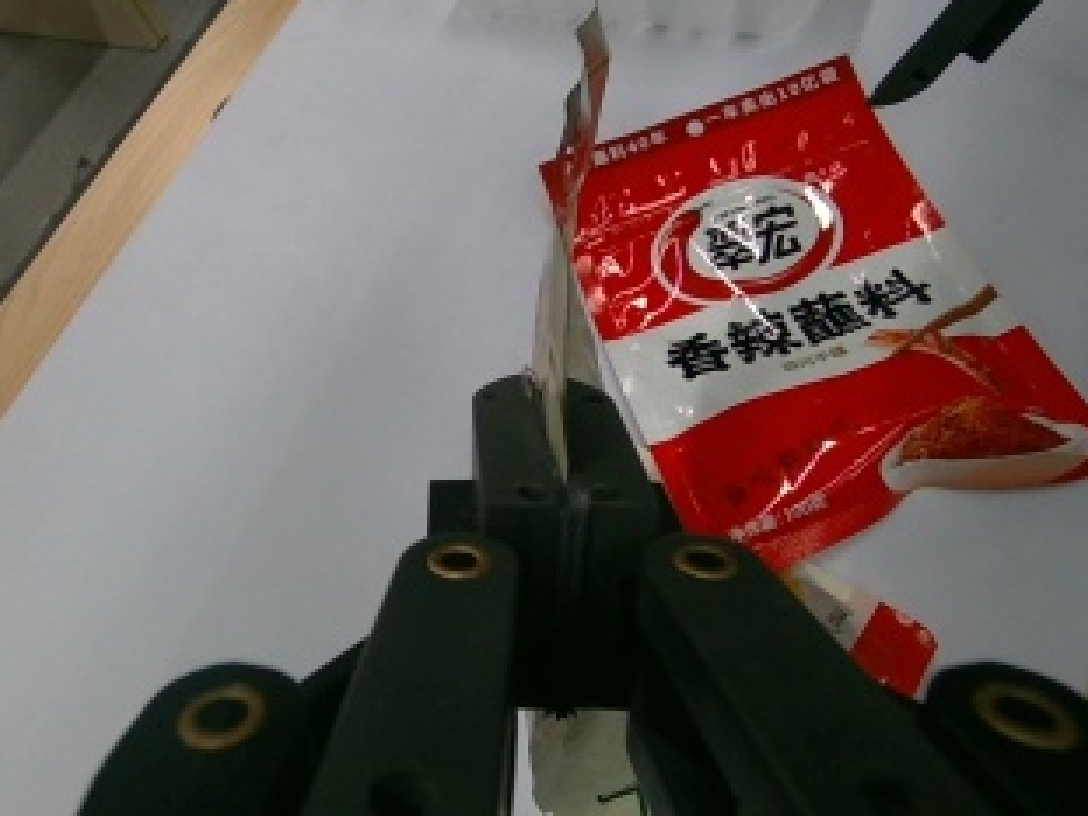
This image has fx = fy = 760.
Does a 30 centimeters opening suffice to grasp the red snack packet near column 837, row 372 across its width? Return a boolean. True
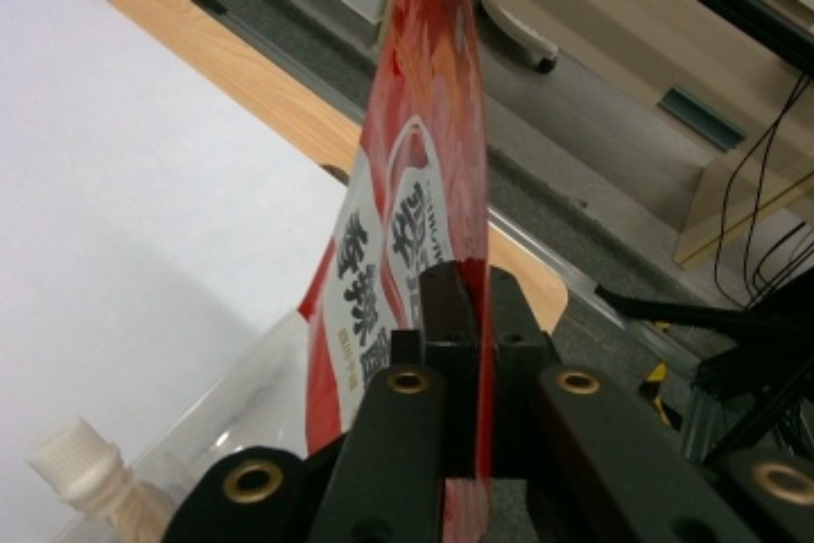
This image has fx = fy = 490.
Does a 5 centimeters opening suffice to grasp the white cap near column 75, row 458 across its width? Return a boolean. True
